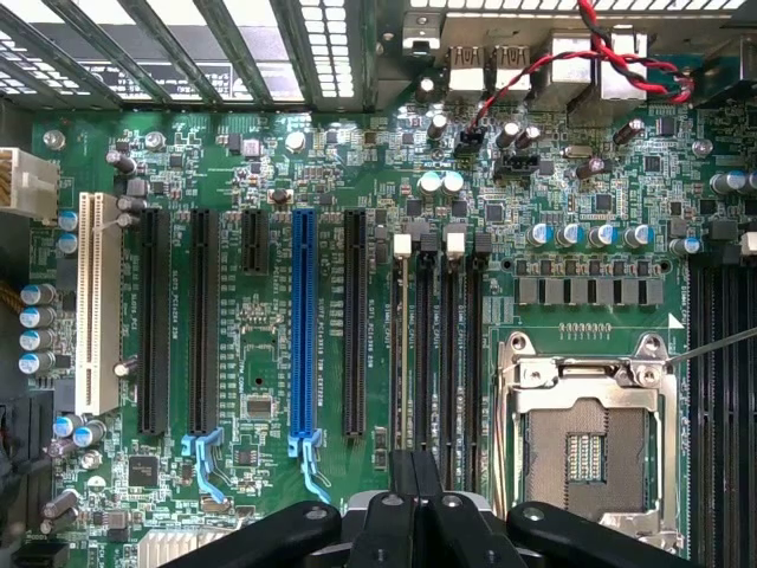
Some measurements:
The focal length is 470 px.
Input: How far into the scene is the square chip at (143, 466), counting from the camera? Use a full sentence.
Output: The scene depth at the square chip at (143, 466) is 0.19 metres.
